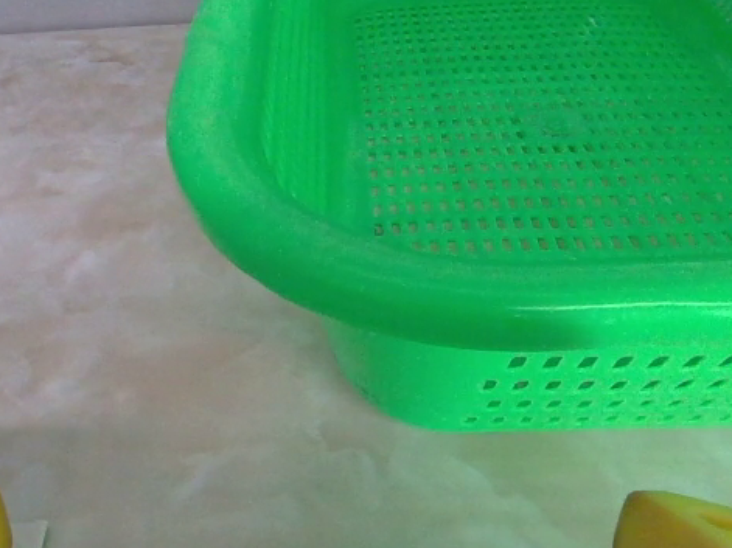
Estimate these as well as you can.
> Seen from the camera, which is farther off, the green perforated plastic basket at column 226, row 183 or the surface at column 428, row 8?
the surface at column 428, row 8
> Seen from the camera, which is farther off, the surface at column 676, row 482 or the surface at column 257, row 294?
the surface at column 257, row 294
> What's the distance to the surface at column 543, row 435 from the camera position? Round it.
18 centimetres
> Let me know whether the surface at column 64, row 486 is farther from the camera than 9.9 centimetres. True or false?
true
